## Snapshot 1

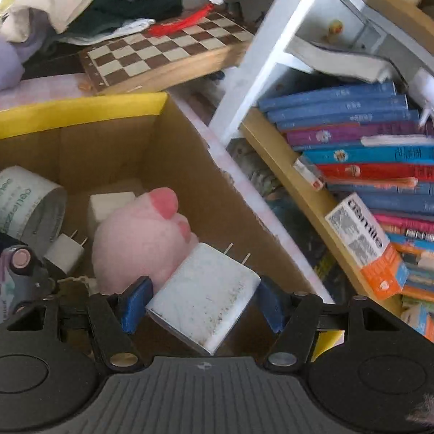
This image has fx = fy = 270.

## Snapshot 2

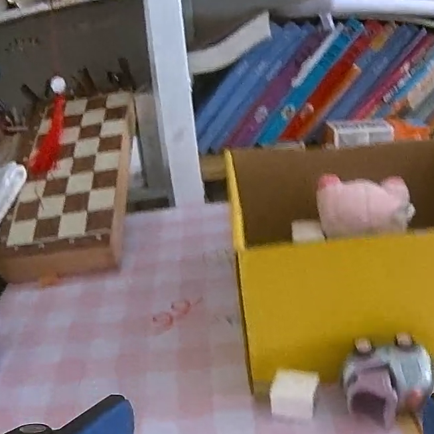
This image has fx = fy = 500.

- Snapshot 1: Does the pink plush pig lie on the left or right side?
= left
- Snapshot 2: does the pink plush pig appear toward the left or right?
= right
